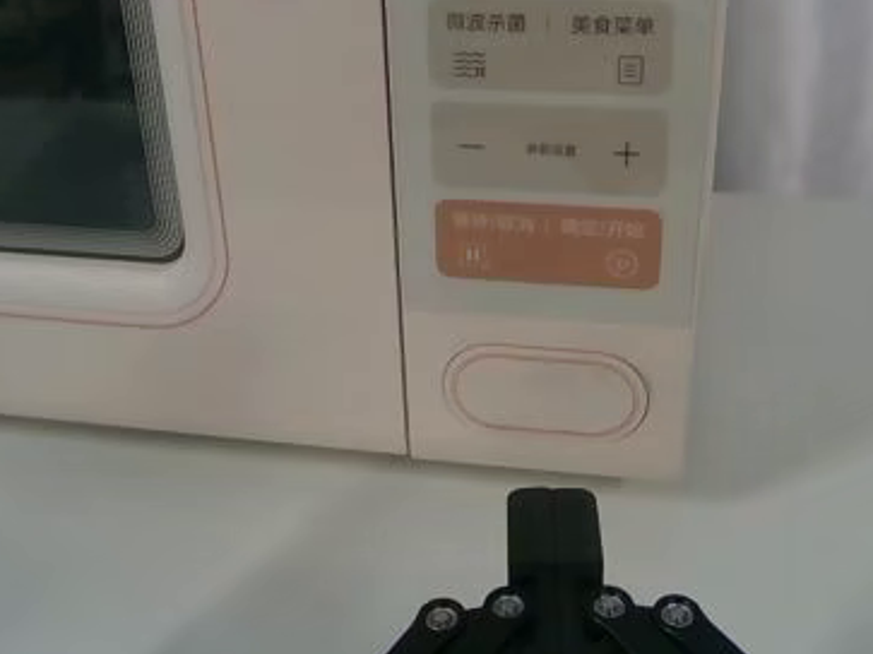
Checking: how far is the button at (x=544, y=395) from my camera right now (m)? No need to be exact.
Roughly 0.27m.
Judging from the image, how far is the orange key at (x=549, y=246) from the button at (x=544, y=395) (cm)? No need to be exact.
Roughly 5cm.
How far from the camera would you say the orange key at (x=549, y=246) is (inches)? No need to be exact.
Roughly 10in.
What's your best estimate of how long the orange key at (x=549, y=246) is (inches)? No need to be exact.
Roughly 2in.
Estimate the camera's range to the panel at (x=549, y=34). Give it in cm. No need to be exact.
Roughly 22cm.
